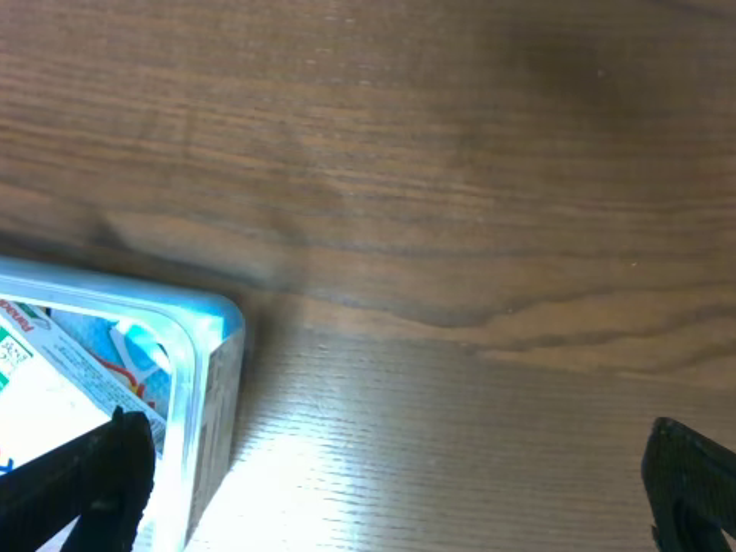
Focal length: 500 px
**What's the camera depth reading for the spot at pixel x=65, y=144?**
0.271 meters

**Depth to the spot at pixel x=397, y=52, please.**
0.255 meters

**Between the spot at pixel x=285, y=157 and the spot at pixel x=681, y=480, which is nearer the lens?**
the spot at pixel x=681, y=480

**I want to know how far the spot at pixel x=589, y=174 is from the camera.**
0.253 meters

**Quick one: depth of the spot at pixel x=621, y=203?**
0.253 meters

**What's the as-the-crow-flies distance from the spot at pixel x=621, y=203 to the spot at pixel x=285, y=157?**
0.178 meters

**Can you tell how far the spot at pixel x=612, y=193 is from the camera?**
0.253 meters

